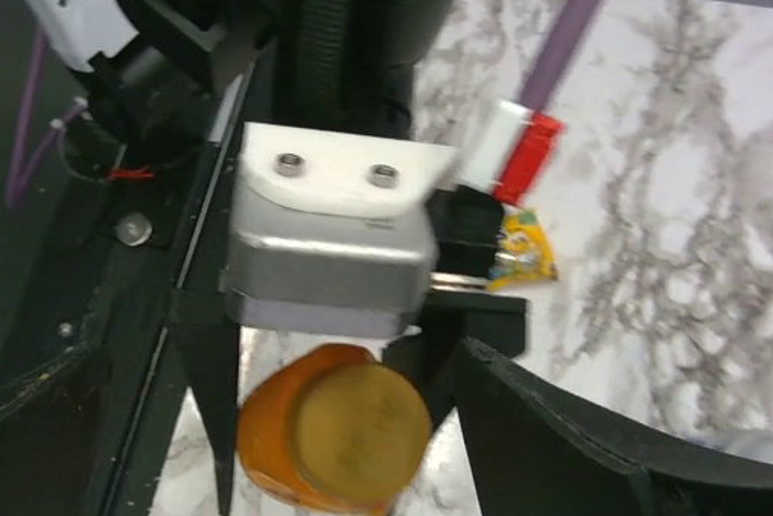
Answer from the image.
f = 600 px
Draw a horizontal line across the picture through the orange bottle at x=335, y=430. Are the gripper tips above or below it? above
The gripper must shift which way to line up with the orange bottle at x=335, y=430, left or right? right
